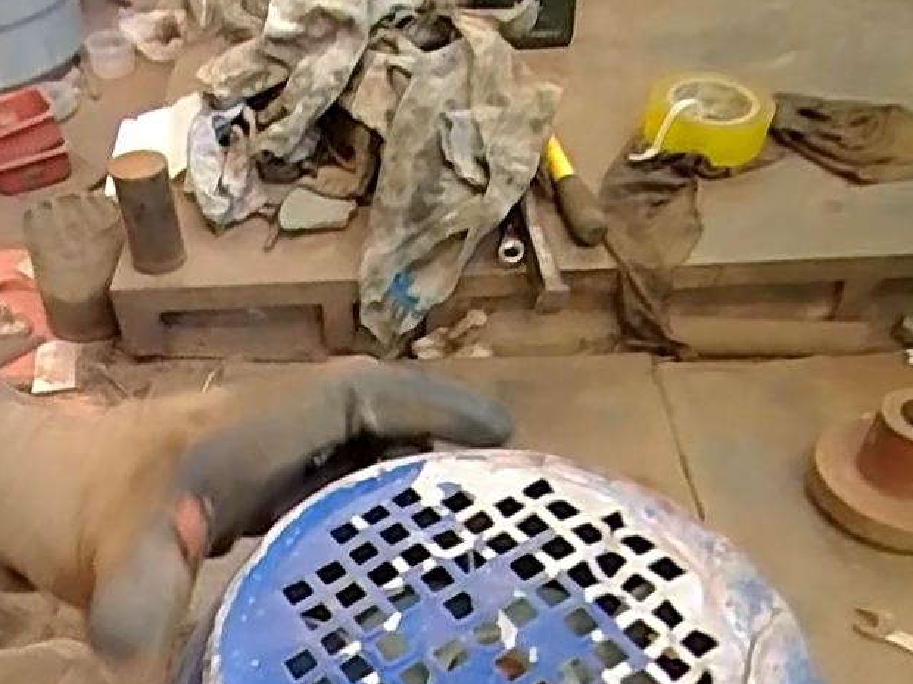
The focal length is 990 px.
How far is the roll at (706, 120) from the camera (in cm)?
100.7
